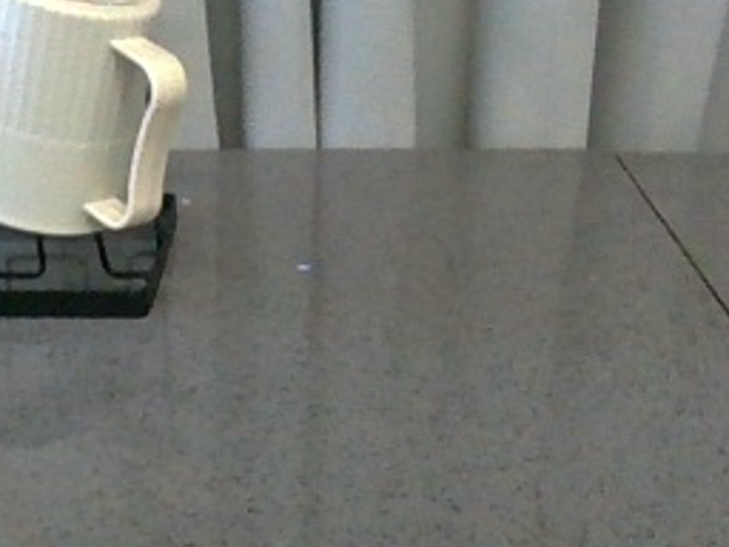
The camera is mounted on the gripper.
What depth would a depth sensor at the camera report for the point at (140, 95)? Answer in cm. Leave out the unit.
45.8
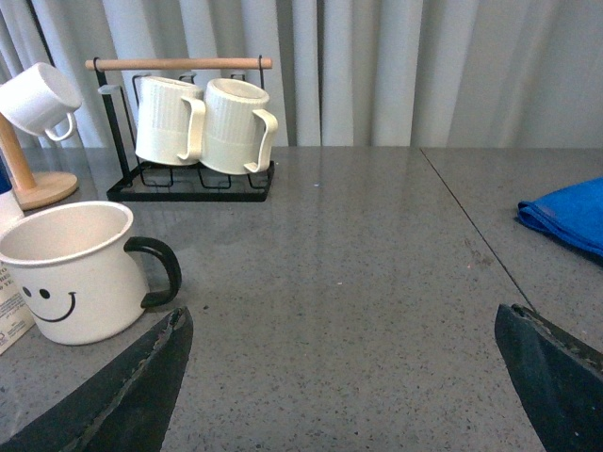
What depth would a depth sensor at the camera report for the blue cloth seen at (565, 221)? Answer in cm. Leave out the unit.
41.8
